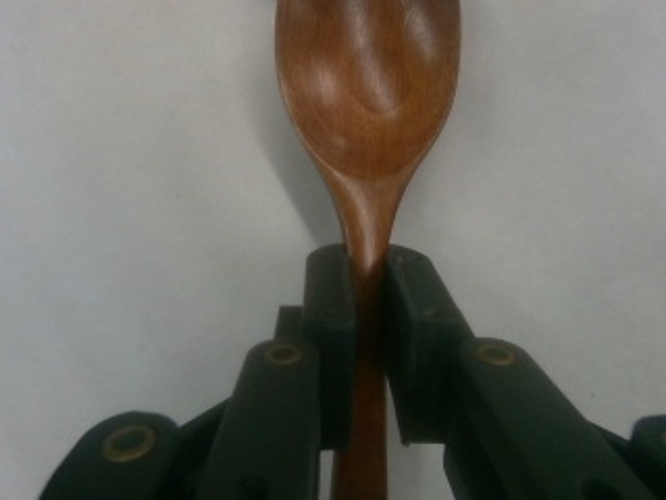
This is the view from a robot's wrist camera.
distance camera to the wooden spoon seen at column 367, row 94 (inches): 3.3
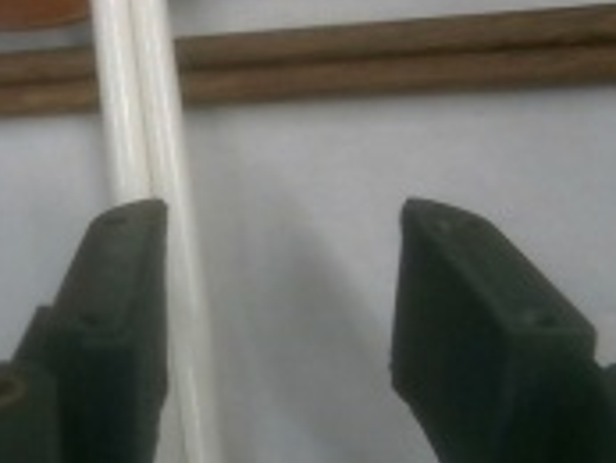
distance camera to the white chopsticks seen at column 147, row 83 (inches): 4.8
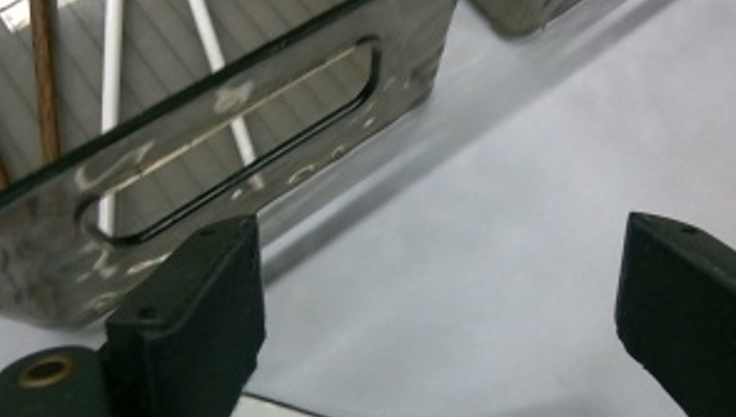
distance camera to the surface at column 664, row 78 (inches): 8.1
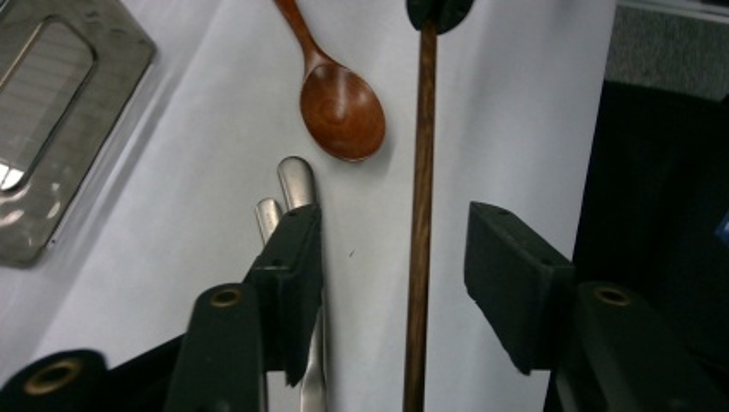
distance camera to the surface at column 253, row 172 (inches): 8.1
